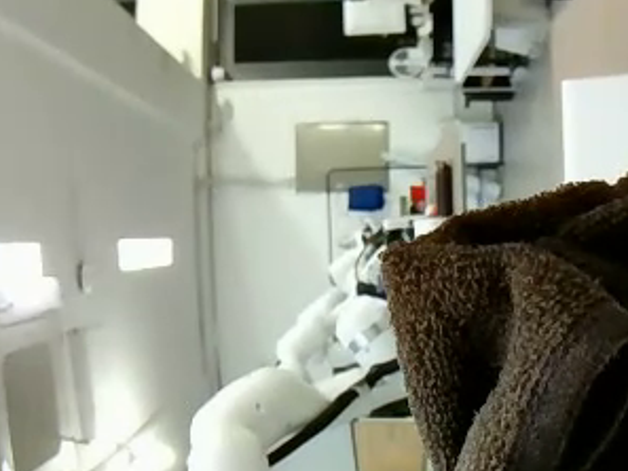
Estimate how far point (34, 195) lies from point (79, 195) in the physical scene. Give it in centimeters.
Around 50.5 centimeters.
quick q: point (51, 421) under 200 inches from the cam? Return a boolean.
true
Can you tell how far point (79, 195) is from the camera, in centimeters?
About 387.0 centimeters from the camera.
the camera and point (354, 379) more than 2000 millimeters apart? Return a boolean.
false
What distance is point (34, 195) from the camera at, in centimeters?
About 336.9 centimeters from the camera.
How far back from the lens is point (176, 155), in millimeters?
Somewhere near 5579 millimeters.
